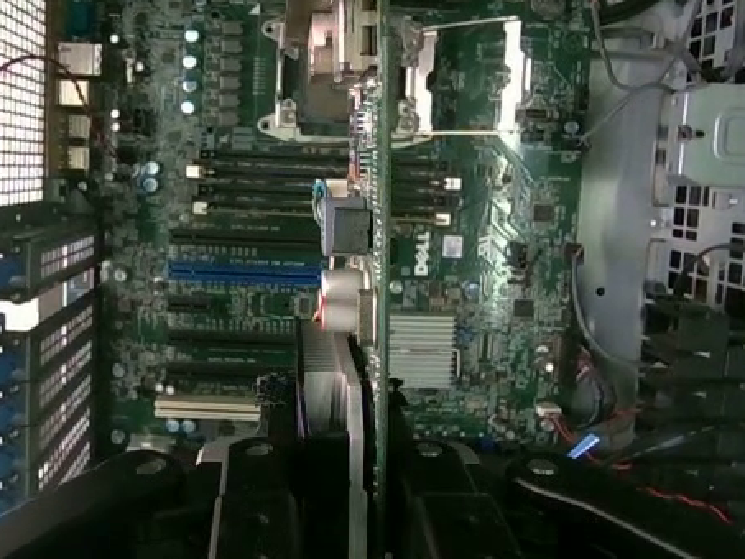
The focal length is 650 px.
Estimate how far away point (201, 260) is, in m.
0.39
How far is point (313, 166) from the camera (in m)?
0.38
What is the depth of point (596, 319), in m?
0.41
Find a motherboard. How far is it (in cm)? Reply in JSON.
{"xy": [208, 142], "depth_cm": 38.3}
